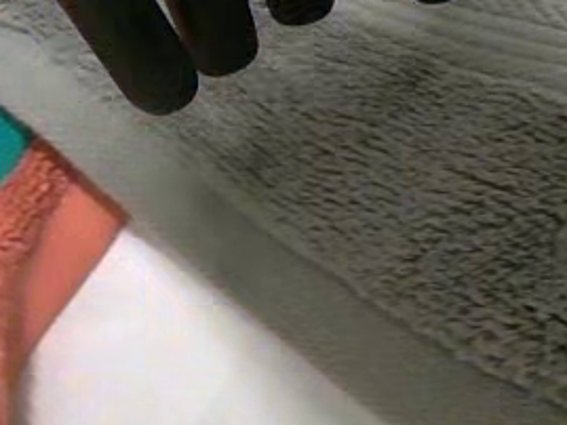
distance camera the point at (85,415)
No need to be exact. Around 0.18 metres.
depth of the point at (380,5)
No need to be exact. Around 0.19 metres.
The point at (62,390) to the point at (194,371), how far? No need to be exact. Around 0.03 metres.
